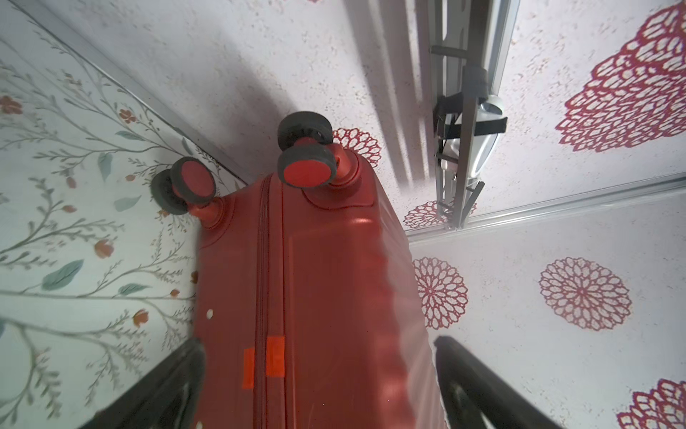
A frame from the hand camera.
The lateral shift required before the jaws line up with the wheel at pixel (303, 124) is 2 centimeters left.
Measured at the fingertips, my distance to the suitcase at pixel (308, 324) is 12 centimeters.
Per the wrist feed, pointing the jaws at the wheel at pixel (303, 124) needs a move up.
